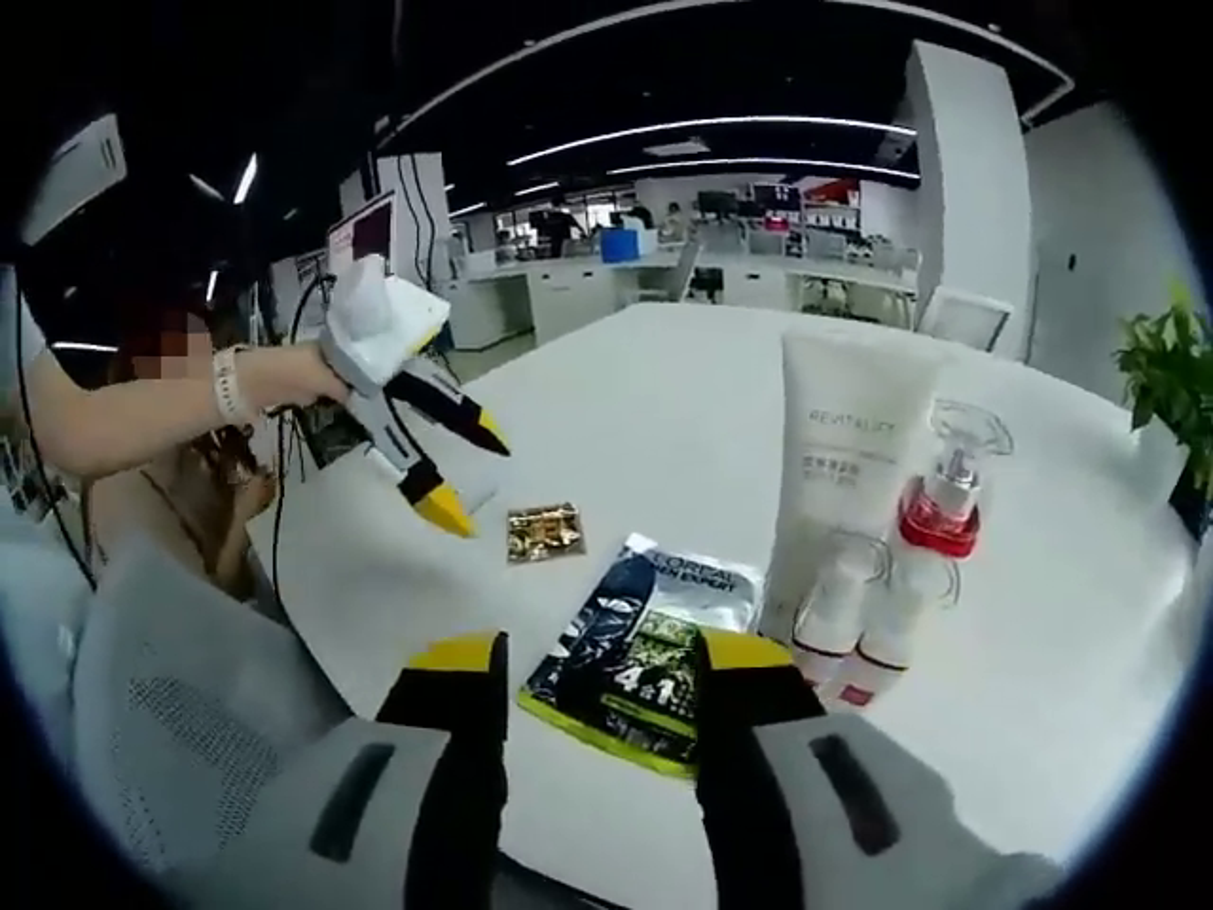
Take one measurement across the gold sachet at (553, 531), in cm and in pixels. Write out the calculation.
Actual span ≈ 6.5 cm
Edges: (507, 538), (583, 528)
Apparent span = √((583 − 507)² + (538 − 528)²) = 77 px
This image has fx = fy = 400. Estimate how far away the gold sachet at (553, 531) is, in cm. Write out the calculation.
Distance from the camera = focal length × actual span ÷ apparent span = 400 × 6.5 ÷ 77 = 33.8 cm
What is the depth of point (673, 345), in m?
0.748
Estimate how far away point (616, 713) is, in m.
0.188
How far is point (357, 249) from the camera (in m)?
0.554
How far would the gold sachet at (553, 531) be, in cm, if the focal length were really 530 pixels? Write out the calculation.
Distance from the camera = focal length × actual span ÷ apparent span = 530 × 6.5 ÷ 77 = 44.7 cm
